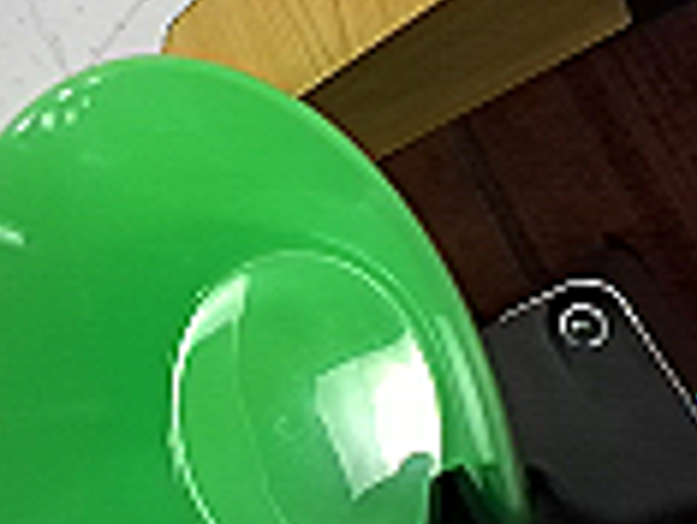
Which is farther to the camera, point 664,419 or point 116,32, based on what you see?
point 664,419

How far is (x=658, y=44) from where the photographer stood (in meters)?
0.773

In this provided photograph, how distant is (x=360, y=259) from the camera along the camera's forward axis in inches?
6.19

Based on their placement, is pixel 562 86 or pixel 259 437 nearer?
pixel 259 437

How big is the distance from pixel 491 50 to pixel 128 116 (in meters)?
0.149

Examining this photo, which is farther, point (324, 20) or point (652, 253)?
point (652, 253)

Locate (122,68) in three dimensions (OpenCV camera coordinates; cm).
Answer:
(-5.2, -4.5, 13.1)

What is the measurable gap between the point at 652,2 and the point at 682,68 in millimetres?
674

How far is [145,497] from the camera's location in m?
0.196

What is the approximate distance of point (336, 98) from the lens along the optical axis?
8.49 inches

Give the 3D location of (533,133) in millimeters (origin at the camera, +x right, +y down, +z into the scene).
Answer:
(318, -221, 899)

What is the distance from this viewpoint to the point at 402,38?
0.184m

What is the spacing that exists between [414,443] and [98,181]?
121 mm

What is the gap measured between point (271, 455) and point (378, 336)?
5.9cm

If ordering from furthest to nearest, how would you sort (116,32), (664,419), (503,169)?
(503,169) > (664,419) > (116,32)

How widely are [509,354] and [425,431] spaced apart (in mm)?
567

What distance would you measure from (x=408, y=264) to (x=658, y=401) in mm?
603

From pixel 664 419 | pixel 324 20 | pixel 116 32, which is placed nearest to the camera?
pixel 324 20

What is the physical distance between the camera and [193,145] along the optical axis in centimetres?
14.7

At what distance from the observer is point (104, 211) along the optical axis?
17.3 centimetres

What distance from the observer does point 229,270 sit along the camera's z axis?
0.189 meters

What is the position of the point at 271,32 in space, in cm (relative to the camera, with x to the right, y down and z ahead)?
(-2.9, -8.8, 20.9)

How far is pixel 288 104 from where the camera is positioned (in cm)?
11.2
